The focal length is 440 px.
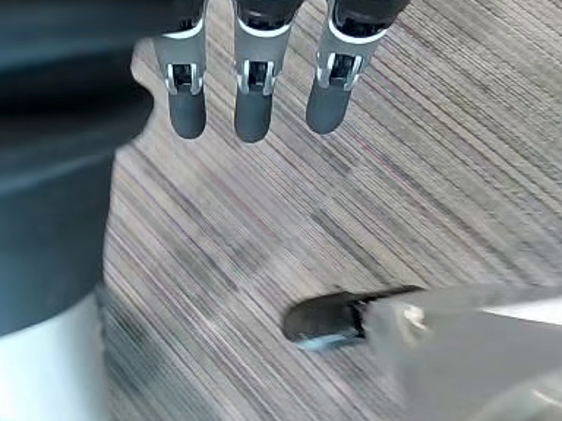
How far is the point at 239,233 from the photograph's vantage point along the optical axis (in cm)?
63.6

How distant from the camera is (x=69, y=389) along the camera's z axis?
106 mm

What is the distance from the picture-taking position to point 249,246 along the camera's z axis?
63.2 centimetres

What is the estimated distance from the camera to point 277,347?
607mm

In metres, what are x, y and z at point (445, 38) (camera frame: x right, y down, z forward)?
(0.221, -0.235, 0.652)

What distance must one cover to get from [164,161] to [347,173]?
0.270 meters

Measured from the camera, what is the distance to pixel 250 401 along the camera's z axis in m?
0.602

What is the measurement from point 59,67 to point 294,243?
57.3cm

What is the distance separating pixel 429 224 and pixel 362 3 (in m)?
0.540

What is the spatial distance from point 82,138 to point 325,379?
1.943ft

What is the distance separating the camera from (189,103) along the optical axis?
0.532 ft

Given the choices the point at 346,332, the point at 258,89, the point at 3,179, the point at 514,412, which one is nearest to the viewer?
the point at 3,179

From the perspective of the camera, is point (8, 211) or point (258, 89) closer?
point (8, 211)

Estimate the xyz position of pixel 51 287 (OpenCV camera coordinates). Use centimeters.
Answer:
(-4.5, 1.5, 8.1)

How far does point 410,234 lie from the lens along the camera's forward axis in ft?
2.022

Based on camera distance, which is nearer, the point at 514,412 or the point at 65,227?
the point at 65,227

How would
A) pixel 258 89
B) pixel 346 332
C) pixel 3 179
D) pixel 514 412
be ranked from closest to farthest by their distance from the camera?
pixel 3 179
pixel 258 89
pixel 514 412
pixel 346 332

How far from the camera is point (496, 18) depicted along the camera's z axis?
0.650 meters

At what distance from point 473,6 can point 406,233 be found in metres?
0.326

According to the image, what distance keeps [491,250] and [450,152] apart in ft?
0.448

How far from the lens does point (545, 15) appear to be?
0.645 meters

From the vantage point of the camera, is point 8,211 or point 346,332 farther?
point 346,332

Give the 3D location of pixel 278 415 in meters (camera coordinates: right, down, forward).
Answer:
(-0.004, 0.277, 0.596)
